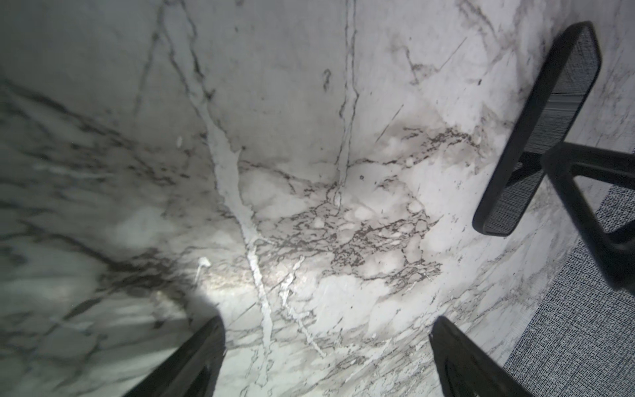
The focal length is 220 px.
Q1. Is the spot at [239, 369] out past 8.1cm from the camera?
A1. yes

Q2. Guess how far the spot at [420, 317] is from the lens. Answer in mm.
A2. 200

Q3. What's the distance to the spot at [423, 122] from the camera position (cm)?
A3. 11.7

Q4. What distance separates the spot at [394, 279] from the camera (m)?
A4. 0.155

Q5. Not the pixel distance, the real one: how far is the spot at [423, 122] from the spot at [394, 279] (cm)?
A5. 9.7

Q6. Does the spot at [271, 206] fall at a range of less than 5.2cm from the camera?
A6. no

